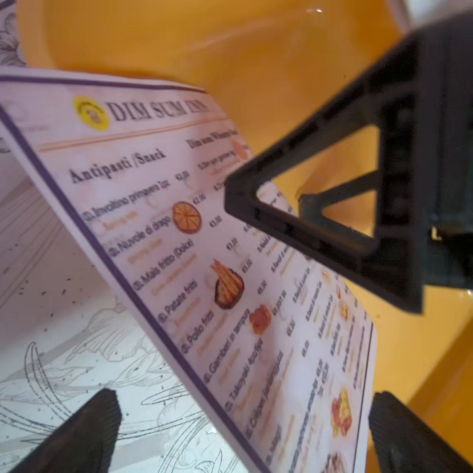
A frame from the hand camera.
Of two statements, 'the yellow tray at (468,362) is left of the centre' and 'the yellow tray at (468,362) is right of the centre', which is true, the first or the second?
The second
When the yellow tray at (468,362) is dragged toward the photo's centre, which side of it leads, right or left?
Left
